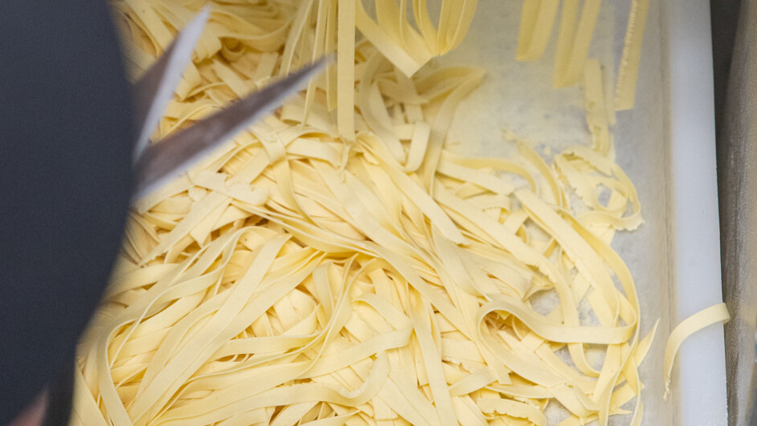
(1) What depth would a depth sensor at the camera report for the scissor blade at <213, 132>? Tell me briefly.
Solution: 0.907m, roughly.
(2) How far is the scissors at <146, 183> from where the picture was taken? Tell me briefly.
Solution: 0.900m.
